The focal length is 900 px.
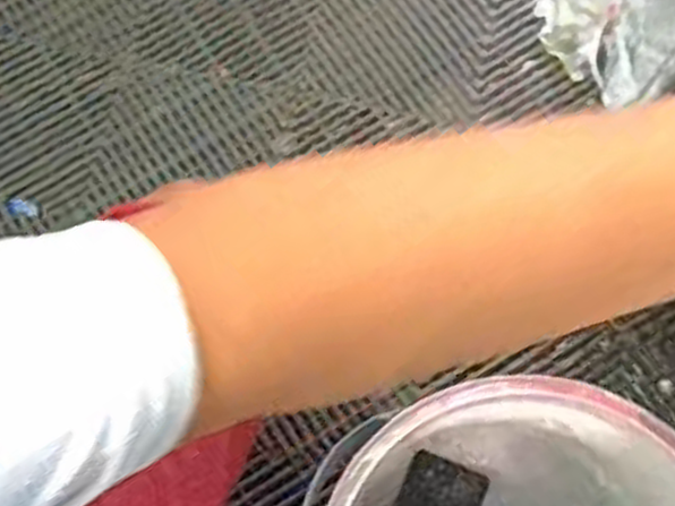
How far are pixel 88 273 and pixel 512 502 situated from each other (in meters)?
0.553

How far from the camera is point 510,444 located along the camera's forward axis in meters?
0.766

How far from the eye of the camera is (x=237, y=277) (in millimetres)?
299

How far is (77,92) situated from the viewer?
1044mm

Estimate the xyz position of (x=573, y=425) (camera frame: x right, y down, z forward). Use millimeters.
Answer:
(184, 135, 715)

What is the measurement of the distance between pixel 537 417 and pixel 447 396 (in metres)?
0.113

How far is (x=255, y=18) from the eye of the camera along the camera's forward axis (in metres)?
1.060

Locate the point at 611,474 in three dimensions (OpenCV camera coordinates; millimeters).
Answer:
(229, 187, 766)

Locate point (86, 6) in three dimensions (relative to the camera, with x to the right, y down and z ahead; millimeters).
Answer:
(-299, -294, 1064)

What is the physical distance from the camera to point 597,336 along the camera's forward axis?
96.0 centimetres

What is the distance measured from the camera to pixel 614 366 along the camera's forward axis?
971 mm

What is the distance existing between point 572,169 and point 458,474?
53.5 cm

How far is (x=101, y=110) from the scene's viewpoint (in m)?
1.043

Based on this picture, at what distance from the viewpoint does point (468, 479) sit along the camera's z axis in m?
0.759

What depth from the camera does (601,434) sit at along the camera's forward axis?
71.8cm

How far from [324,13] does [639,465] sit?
61.2 cm

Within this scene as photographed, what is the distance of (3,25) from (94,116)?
155 mm
